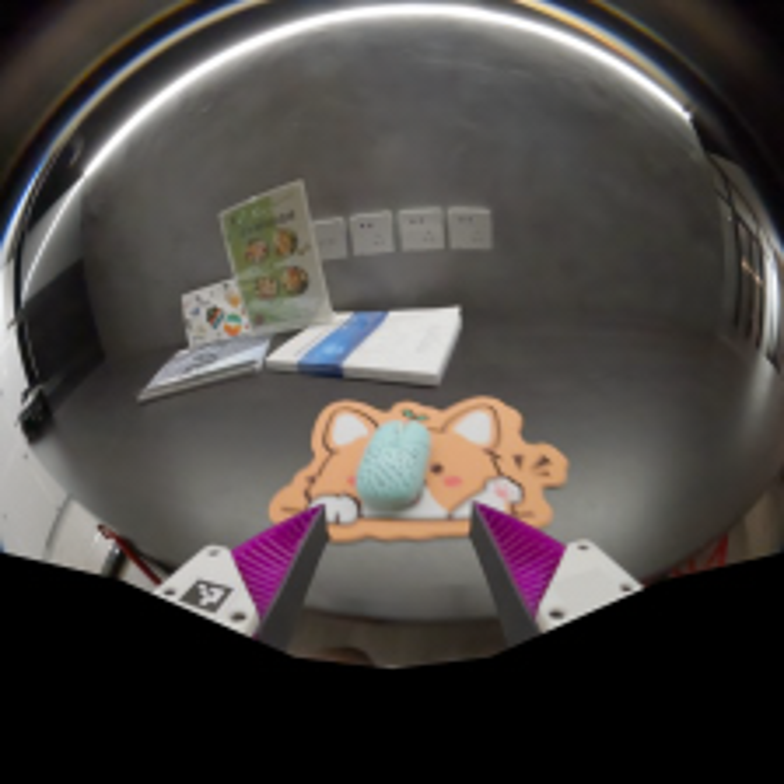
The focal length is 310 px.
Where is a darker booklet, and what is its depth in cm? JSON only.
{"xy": [204, 365], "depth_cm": 54.4}
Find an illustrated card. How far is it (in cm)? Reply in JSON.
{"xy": [271, 253], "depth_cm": 55.2}
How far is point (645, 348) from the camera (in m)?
0.45
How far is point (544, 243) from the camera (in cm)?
54.9
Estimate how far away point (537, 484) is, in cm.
24.9
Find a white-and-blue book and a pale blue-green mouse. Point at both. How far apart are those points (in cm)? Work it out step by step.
White-and-blue book: pixel (372, 344), depth ≈ 49.0 cm
Pale blue-green mouse: pixel (397, 460), depth ≈ 25.3 cm
Gap across the image ≈ 13.7 cm
Depth gap = 49.0 - 25.3 = 23.7 cm
Total distance = sqrt(gap across the image^2 + depth gap^2) = sqrt(13.7^2 + 23.7^2) = 27.4 cm
